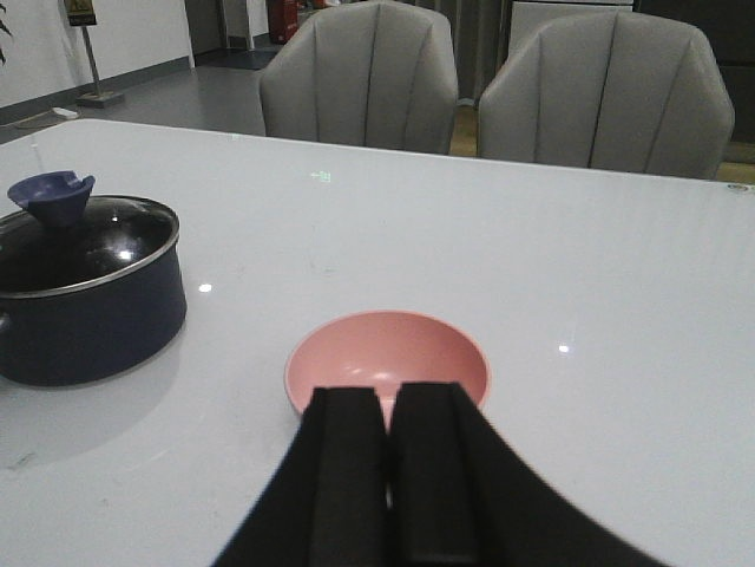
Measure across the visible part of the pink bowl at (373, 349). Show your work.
Real size: about 13.1 cm
Edges: (287, 367), (487, 367)
Apparent size = 487 - 287 = 200 px
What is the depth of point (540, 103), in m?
1.243
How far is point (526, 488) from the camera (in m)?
0.083
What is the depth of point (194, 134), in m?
1.028
